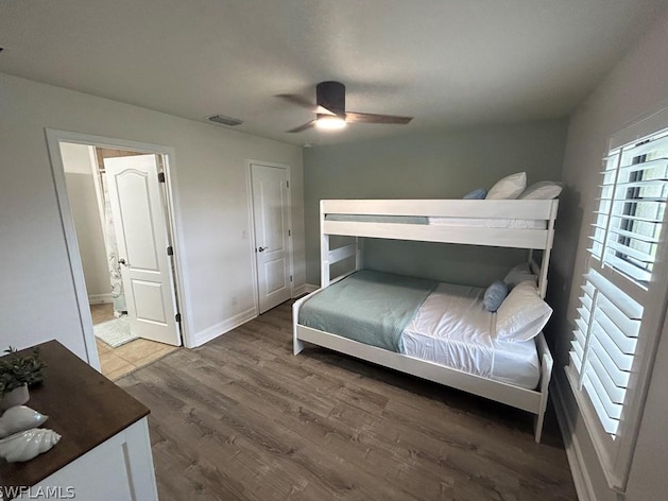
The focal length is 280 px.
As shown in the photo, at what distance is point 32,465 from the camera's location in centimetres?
86

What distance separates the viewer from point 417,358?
2239 mm

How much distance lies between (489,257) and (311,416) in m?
2.62

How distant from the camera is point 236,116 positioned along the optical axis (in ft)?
8.67

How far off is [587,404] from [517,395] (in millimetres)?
409

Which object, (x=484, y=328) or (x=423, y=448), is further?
(x=484, y=328)

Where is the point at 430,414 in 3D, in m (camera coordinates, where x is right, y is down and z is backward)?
(0.74, 1.25, -2.12)

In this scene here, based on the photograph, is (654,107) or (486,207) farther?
(486,207)

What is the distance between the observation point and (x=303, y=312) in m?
2.78

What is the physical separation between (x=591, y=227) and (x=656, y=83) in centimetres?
87

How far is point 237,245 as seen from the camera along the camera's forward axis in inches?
136

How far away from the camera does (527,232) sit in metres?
2.12

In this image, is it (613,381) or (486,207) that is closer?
(613,381)

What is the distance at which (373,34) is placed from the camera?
1336mm

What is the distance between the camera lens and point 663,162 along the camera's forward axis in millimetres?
1064

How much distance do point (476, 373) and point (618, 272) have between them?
1.11m

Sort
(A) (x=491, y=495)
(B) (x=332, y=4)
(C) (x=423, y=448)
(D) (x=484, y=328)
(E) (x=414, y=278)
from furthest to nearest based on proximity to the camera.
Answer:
(E) (x=414, y=278)
(D) (x=484, y=328)
(C) (x=423, y=448)
(A) (x=491, y=495)
(B) (x=332, y=4)

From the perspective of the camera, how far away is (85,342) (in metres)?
2.22

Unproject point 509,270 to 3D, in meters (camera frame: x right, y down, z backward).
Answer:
(2.02, 0.23, -3.21)

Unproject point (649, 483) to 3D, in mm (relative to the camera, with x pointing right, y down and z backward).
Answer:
(1105, 816, -984)

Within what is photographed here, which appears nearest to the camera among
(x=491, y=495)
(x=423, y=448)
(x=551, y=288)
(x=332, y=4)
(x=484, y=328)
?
(x=332, y=4)

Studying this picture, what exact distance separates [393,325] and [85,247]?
15.2 feet

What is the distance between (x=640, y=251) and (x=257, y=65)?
2.18 m
